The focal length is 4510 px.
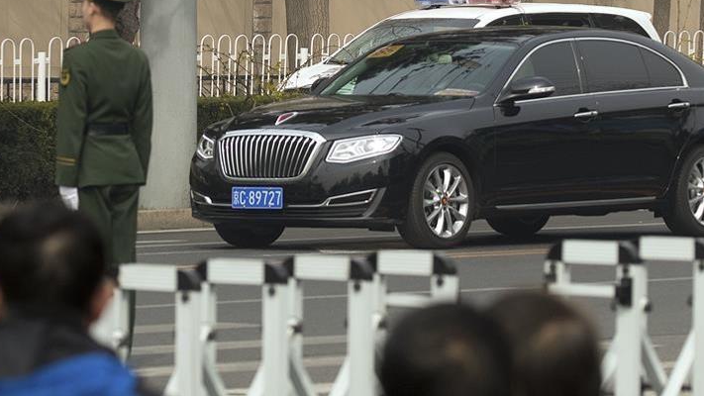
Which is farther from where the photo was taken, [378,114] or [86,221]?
[378,114]

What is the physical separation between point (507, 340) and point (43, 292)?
93 centimetres

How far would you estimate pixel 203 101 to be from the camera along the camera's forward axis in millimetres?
44892

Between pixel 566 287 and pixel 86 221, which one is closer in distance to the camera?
pixel 86 221

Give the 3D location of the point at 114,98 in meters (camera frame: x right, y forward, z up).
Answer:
(-1.03, 19.58, 0.43)

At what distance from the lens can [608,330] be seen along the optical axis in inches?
922

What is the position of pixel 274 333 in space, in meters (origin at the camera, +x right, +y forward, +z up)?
(-0.20, 11.67, -0.35)

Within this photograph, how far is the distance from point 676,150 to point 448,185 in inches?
133

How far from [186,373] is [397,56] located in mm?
23009

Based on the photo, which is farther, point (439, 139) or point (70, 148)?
point (439, 139)

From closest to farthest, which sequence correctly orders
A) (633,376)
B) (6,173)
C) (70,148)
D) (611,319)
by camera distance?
(633,376) → (70,148) → (611,319) → (6,173)

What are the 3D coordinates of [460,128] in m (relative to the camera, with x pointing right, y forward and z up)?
(0.78, 32.34, 0.50)

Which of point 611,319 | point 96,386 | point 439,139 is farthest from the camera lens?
point 439,139

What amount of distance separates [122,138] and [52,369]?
13.1 metres

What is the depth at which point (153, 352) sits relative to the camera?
22.0 metres

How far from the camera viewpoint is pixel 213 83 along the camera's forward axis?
1868 inches

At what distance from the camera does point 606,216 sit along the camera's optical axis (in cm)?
4218

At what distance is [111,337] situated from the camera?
470 inches

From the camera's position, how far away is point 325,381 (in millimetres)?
20169

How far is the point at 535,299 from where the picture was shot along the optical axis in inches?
264

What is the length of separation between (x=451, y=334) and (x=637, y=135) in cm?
2876

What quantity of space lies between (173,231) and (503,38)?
19.0 ft

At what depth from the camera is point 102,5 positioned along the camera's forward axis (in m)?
19.2
